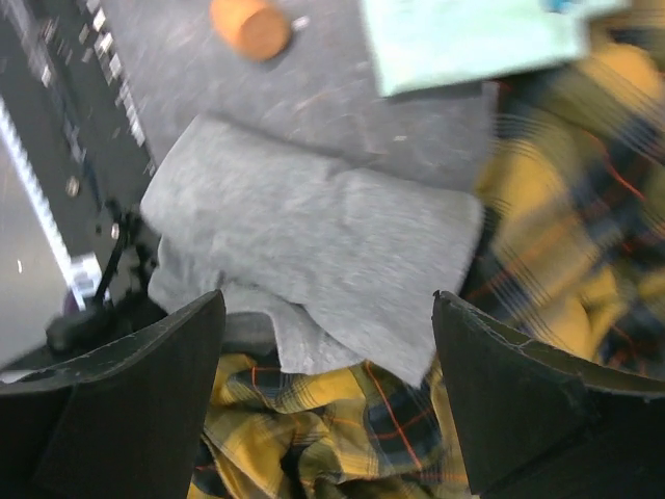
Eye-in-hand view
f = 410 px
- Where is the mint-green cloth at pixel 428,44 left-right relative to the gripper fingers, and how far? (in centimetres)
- right: 6.7 centimetres
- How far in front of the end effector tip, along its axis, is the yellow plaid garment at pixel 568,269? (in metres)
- ~0.074 metres
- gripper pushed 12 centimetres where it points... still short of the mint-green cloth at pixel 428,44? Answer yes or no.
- yes
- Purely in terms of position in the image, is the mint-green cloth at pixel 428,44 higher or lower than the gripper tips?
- higher
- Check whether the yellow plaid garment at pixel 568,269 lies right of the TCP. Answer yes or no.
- yes
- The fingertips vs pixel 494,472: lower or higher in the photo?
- higher
